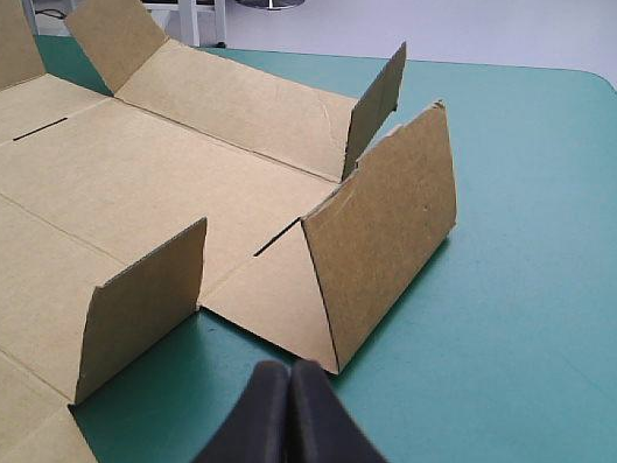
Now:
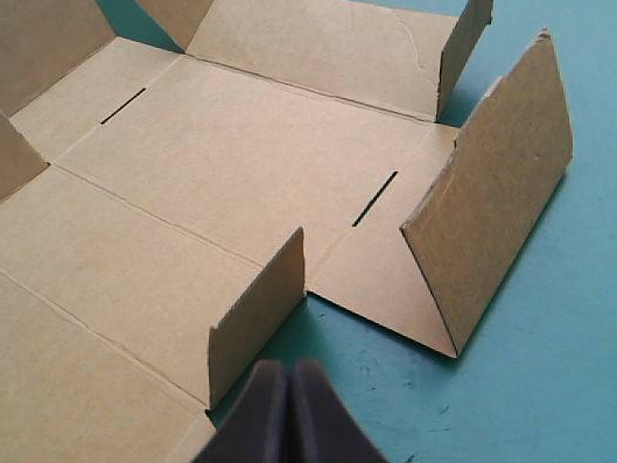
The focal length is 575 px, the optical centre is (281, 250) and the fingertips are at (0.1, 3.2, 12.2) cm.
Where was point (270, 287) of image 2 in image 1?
[166, 270]
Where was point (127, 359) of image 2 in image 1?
out of view
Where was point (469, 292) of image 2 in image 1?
[356, 310]
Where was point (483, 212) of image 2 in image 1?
[375, 238]
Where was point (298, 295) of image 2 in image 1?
[190, 306]
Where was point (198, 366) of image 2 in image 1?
[70, 363]
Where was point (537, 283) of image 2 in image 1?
[417, 322]
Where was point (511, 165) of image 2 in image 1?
[403, 206]
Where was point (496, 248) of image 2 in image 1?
[384, 278]
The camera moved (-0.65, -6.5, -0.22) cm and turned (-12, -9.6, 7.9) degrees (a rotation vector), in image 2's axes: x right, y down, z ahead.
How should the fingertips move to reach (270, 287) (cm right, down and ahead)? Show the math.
Same point in image 1: (166, 270)
Lens distortion: small
Without the rotation = (166, 270) rotated by (12, 9.6, -7.9) degrees = (259, 158)
Disparity in y = 158 - 287 = -129 px
Pixels from centre = 158 - 250 = -92 px
Depth = (focal length * move down - pixels from centre * move ahead) / disparity = (575 * (-6.5) - (-92) * (-0.22)) / (-129) = (-3737.5 - 20.24) / (-129) = -3757.74 / (-129) = 29.1 cm
Right of the camera = (x - centre x) * depth / focal length = (270 - 281) * 29.1 / 575 = -0.6 cm
Down from the camera = (y - centre y) * depth / focal length = (287 - 250) * 29.1 / 575 = 1.9 cm
From the fingertips = (right, down, depth) - fingertips = (-0.6, 1.9, 29.1) - (0.1, 3.2, 12.2) = (-0.7, -1.3, 16.9) cm
Between the fingers? no
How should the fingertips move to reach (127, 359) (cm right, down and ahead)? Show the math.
Same point in image 1: out of view, so can't triangulate
Depth by eye: about 35.8 cm
Right of the camera = (x - centre x) * depth / focal length = (127 - 281) * 35.8 / 575 = -9.6 cm
Down from the camera = (y - centre y) * depth / focal length = (359 - 250) * 35.8 / 575 = 6.8 cm
From the fingertips = (right, down, depth) - fingertips = (-9.6, 6.8, 35.8) - (0.1, 3.2, 12.2) = (-9.7, 3.6, 23.6) cm
Between the fingers? no
